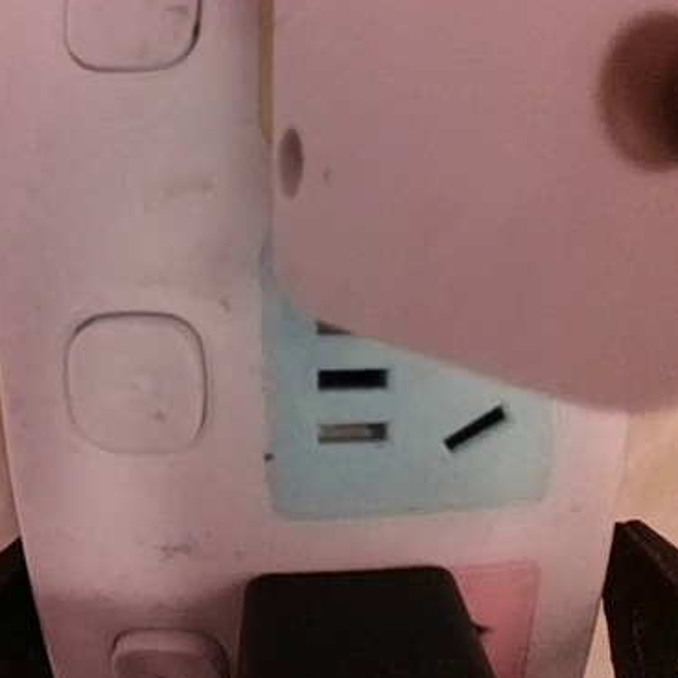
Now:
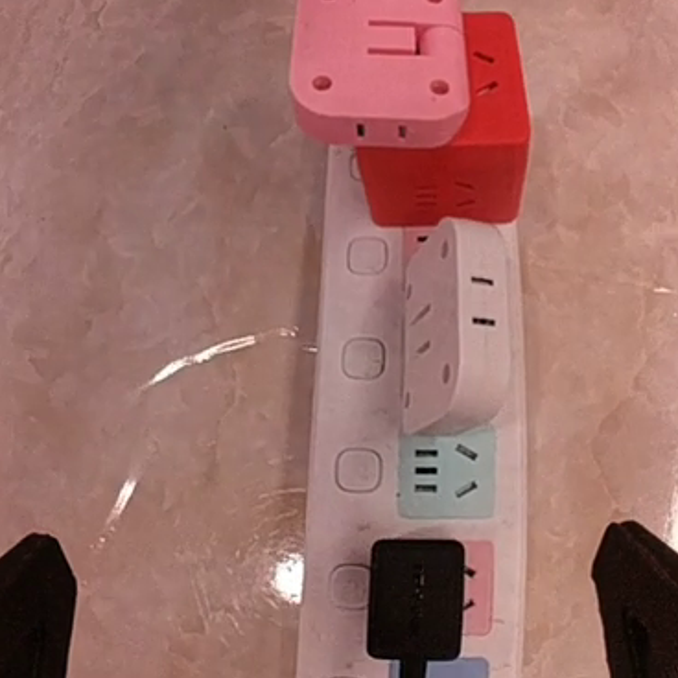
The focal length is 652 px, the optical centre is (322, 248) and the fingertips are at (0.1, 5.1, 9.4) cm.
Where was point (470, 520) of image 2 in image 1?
[482, 511]
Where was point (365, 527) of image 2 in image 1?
[181, 549]
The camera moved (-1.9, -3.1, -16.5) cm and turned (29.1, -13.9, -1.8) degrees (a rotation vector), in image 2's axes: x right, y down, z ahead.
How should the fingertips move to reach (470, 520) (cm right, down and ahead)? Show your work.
Same point in image 1: (482, 511)
Lens distortion: large, but it mostly cancels out here
With the camera's turn undone = (482, 511) rotated by (-29.1, 13.9, 1.8) degrees = (787, 1158)
Parallax in y = 1158 - 520 = 638 px
Pixels from centre = 1158 - 248 = 910 px
Depth = (focal length · move down - pixels from centre · move ahead) / parallax = (652 · (-3.1) - 910 · (-16.5)) / 638 = (-2021.2 - (-15015)) / 638 = 12993.8 / 638 = 20.4 cm
Right of the camera ≈ 5.0 cm
Down from the camera ≈ 9.2 cm
Offset = (right, down, depth) - fingertips = (5.0, 9.2, 20.4) - (0.1, 5.1, 9.4) = (4.9, 4.1, 11.0) cm
If I closed now, would that point be between the fingertips? no
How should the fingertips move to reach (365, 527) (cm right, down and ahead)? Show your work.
Same point in image 1: (181, 549)
Lens distortion: large, but it mostly cancels out here
With the camera's turn undone = (181, 549) rotated by (-29.1, 13.9, 1.8) degrees = (294, 1111)
Parallax in y = 1111 - 527 = 584 px
Pixels from centre = 1111 - 248 = 863 px
Depth = (focal length · move down - pixels from centre · move ahead) / parallax = (652 · (-3.1) - 863 · (-16.5)) / 584 = (-2021.2 - (-14239.5)) / 584 = 12218.3 / 584 = 20.9 cm
Right of the camera ≈ 1.5 cm
Down from the camera ≈ 9.6 cm
Offset = (right, down, depth) - fingertips = (1.5, 9.6, 20.9) - (0.1, 5.1, 9.4) = (1.4, 4.5, 11.5) cm
If I closed now, would that point be between the fingertips? no
